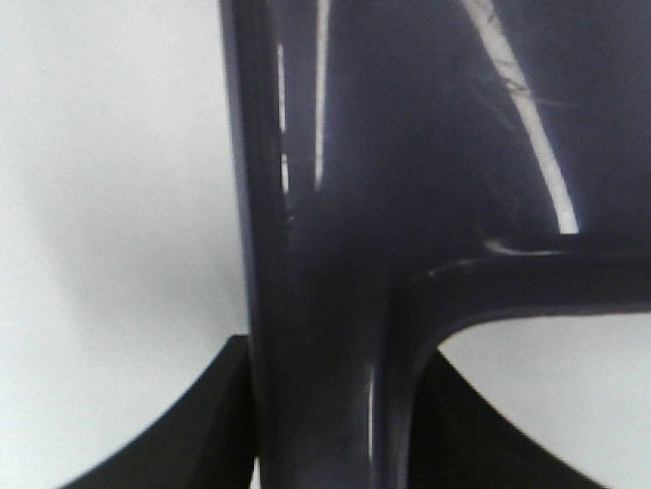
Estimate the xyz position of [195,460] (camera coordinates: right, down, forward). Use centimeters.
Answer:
(-1.7, 2.8, 7.4)

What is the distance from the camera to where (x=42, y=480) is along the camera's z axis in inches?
6.26

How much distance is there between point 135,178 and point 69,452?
0.080 metres

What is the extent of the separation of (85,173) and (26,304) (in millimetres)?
37

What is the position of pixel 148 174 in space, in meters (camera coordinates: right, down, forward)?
(-0.040, -0.016, 0.127)

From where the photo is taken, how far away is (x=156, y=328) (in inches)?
5.47

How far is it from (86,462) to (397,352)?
9.4 cm

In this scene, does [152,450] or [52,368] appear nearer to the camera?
[152,450]

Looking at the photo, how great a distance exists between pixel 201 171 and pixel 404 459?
0.075 m

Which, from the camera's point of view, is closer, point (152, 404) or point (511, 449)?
point (511, 449)

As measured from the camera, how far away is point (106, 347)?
0.142m

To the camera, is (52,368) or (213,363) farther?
(52,368)

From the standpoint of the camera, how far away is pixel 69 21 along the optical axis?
0.118 meters

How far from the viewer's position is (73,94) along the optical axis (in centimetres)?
12.3

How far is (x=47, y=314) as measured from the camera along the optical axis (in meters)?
0.140

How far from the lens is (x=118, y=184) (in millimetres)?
129

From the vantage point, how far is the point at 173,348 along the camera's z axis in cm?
14.0

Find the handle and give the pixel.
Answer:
(319, 324)
